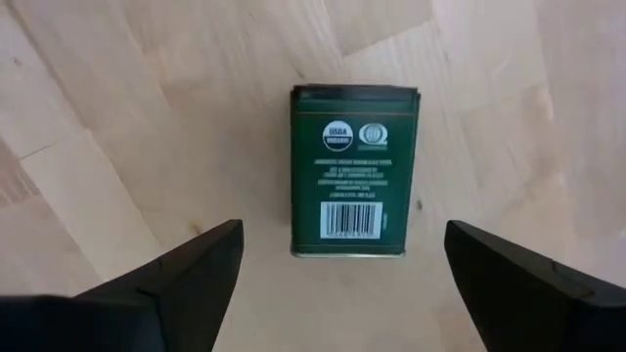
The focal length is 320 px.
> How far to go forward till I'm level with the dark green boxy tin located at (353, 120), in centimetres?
4.0
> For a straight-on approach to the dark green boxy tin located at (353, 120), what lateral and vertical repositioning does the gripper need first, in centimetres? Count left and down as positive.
[-0.6, -3.1]
